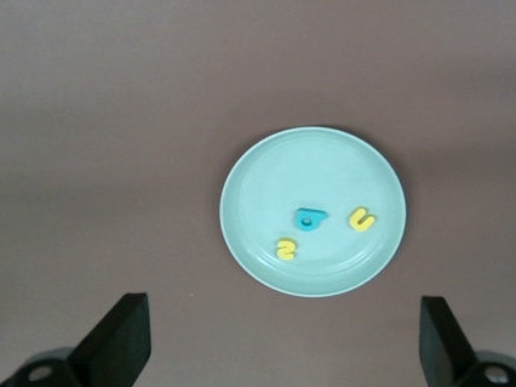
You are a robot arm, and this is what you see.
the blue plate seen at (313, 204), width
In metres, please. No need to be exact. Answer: Roughly 0.20 metres.
